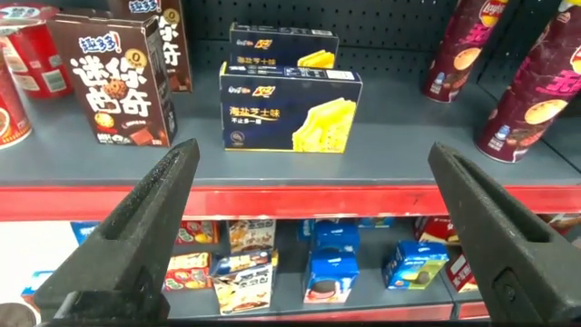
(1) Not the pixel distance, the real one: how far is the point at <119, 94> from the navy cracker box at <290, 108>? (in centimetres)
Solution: 18.9 centimeters
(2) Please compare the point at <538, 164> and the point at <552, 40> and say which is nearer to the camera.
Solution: the point at <552, 40>
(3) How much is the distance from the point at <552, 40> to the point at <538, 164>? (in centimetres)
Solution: 19.6 centimeters
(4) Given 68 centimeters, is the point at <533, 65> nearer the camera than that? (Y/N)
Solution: Y
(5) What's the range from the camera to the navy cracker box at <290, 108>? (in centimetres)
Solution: 35.5 centimeters
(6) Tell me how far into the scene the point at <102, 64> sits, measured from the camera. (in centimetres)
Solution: 30.4 centimeters
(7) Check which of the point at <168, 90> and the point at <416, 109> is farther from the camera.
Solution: the point at <416, 109>
